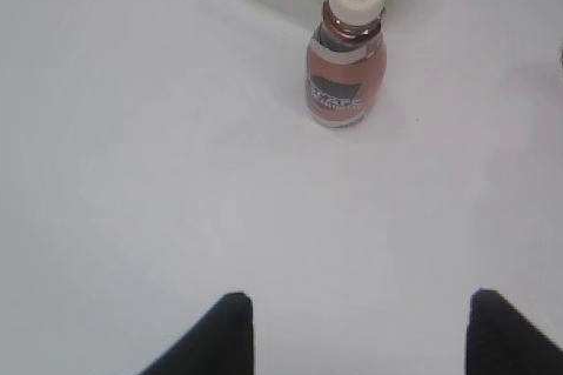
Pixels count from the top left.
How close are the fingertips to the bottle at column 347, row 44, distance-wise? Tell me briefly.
About 25.7 cm straight-line.
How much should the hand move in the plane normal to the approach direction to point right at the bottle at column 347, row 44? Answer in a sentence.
Go 0.5 cm left and 2.5 cm up.
